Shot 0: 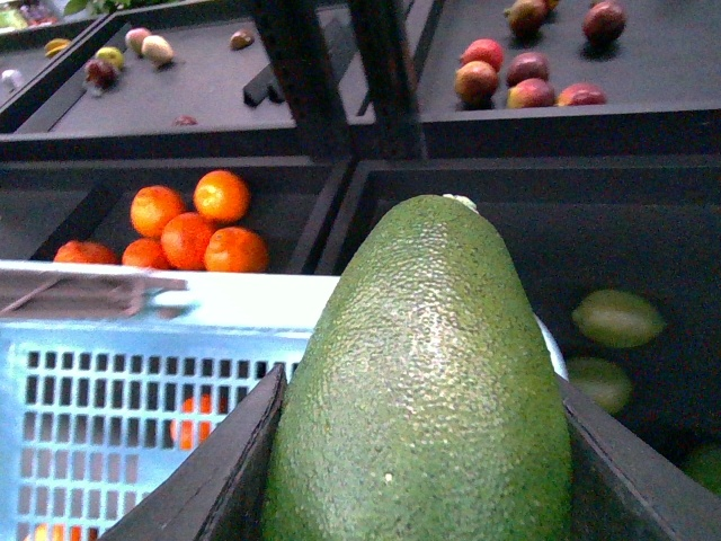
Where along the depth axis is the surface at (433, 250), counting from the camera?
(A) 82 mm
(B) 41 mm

A

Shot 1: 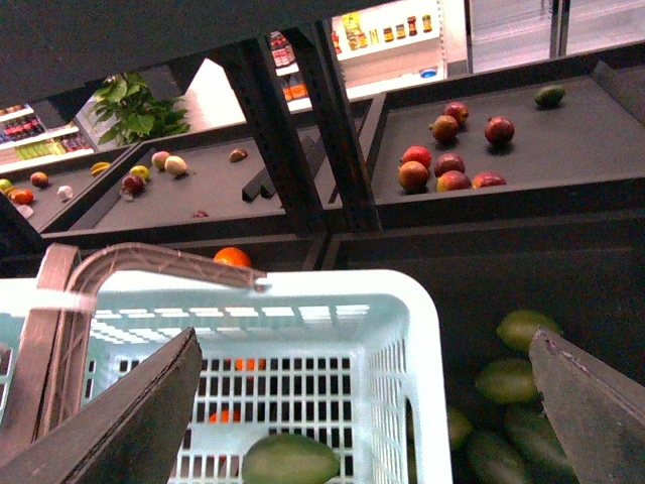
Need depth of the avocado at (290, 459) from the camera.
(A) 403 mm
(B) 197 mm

A

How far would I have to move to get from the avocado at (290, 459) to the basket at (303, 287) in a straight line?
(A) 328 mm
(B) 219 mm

B

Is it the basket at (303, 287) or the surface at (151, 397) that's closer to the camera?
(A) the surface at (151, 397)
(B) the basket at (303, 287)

A

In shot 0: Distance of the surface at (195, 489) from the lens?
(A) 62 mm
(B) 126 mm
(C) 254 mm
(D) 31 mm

A

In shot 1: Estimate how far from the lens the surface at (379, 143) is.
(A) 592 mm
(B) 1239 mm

B

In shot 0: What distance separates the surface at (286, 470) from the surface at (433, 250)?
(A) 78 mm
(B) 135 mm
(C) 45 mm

C

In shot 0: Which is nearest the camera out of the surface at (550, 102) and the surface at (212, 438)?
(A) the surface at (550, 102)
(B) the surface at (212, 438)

B

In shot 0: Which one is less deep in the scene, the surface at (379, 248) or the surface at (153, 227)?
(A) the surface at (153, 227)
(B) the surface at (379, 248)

B

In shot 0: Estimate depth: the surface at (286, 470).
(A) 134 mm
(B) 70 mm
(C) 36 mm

B

